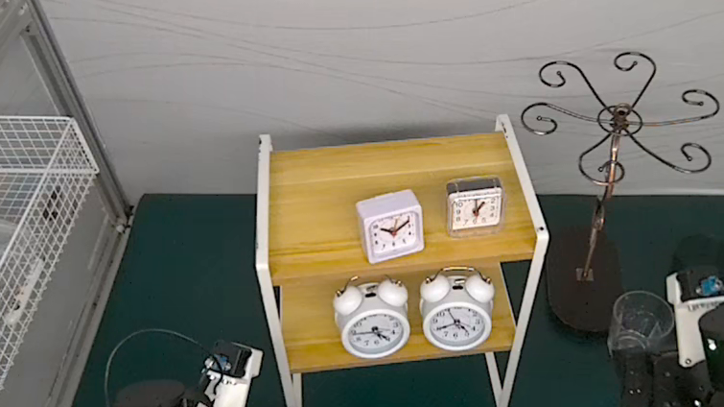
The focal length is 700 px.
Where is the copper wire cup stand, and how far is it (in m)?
(584, 262), 1.092 m
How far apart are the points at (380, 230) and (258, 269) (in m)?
0.125
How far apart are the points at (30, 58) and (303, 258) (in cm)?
59.3
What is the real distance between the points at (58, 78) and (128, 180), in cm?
22.9
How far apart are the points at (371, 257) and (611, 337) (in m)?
0.483
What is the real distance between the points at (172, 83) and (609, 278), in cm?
73.9
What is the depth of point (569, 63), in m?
0.938
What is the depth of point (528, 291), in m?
0.774
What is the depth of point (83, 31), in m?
1.001
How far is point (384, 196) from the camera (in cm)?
69.2
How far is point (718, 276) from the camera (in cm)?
65.2
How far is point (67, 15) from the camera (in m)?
0.986
